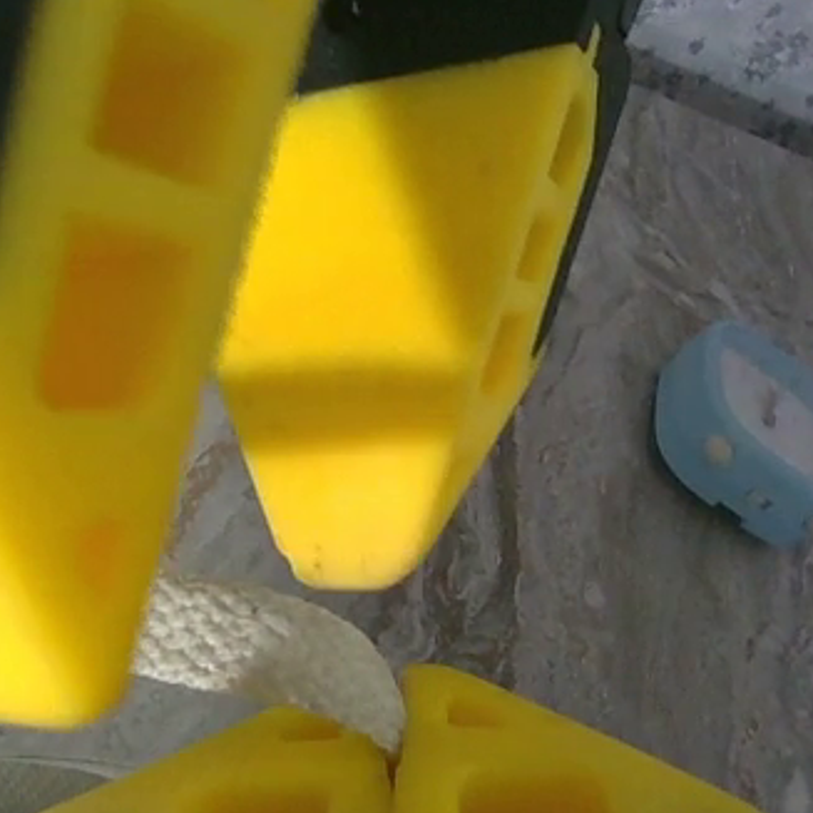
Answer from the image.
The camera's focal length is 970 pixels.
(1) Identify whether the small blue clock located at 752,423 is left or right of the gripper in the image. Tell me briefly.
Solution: From what I can see, right.
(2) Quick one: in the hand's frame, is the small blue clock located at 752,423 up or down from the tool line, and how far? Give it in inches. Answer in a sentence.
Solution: You'd move 5.6 inches down.
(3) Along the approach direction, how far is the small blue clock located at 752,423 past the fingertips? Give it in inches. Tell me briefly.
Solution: About 12.4 inches.
